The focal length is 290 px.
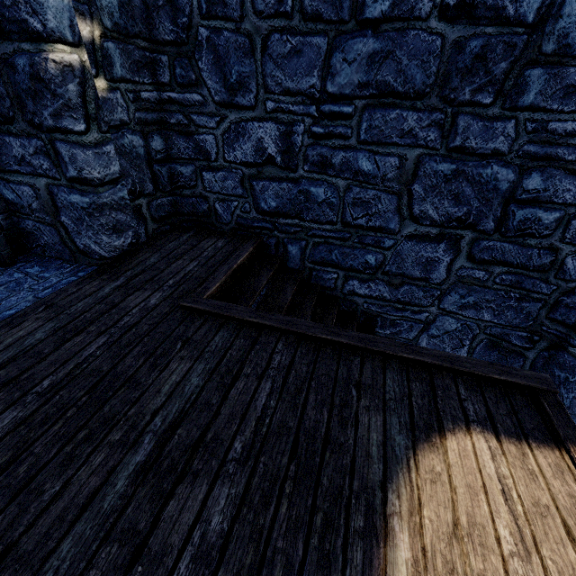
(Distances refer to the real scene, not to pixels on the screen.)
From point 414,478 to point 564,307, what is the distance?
143 inches

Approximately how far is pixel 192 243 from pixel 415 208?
3.09 meters

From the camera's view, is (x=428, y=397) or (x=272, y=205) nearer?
(x=428, y=397)

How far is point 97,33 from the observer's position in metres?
2.92

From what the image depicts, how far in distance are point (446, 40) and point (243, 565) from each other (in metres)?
4.39

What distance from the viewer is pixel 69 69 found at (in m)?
2.50

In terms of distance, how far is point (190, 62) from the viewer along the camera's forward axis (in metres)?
3.54

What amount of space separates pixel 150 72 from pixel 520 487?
17.2 ft

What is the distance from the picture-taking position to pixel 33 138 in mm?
2797

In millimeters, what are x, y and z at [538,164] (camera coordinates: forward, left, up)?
(3129, -2723, 1344)

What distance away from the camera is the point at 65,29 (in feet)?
7.88

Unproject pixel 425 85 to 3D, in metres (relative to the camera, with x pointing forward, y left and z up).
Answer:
(3.05, -1.46, 2.14)

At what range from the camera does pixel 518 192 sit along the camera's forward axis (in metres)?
3.30

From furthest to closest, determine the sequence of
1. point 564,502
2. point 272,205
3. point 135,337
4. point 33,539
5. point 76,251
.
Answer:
1. point 272,205
2. point 76,251
3. point 135,337
4. point 564,502
5. point 33,539

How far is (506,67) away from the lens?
282 centimetres

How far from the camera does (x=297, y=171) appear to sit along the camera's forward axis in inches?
152

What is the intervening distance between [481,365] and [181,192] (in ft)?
14.3

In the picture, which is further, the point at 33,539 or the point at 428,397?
the point at 428,397

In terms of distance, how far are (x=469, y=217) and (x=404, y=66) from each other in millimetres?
1860

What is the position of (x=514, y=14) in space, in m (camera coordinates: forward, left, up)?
(2.63, -2.07, 2.50)

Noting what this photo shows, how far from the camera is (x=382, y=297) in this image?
14.6ft

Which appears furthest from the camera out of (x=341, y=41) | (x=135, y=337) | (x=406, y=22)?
(x=341, y=41)

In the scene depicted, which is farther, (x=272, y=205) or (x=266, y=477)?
(x=272, y=205)
